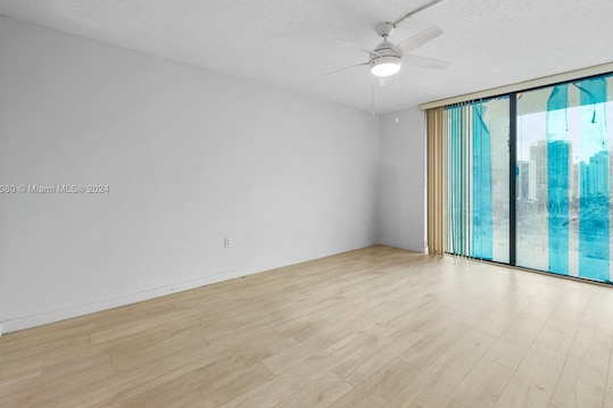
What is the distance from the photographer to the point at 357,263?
14.5ft

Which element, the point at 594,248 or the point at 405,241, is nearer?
the point at 594,248

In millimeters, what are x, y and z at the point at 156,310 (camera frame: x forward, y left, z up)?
(2968, 1383, -985)

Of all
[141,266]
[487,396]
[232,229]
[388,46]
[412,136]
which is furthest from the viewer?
[412,136]

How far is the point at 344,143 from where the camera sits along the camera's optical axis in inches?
197

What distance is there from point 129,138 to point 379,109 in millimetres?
3843

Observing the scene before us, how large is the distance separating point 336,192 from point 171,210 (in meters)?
2.52

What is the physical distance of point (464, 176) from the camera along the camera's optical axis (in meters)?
4.36

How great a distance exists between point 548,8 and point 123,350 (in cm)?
402

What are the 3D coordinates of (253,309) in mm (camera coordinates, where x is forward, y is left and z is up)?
(2938, 491, -988)

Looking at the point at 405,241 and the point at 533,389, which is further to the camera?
the point at 405,241

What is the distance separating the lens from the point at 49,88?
2.70 m

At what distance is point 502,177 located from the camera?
4.02 metres

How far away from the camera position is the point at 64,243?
2.82 metres

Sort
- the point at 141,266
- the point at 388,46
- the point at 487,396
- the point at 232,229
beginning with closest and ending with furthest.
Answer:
the point at 487,396, the point at 388,46, the point at 141,266, the point at 232,229

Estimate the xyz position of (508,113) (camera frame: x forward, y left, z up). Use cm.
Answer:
(392, -280, 126)

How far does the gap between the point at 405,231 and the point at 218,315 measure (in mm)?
3483

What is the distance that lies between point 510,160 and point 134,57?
4.67 metres

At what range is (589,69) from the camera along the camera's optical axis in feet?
10.0

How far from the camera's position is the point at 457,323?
2.53 metres

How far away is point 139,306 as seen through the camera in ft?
10.1

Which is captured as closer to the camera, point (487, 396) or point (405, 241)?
point (487, 396)

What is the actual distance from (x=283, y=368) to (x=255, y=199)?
2.33 meters
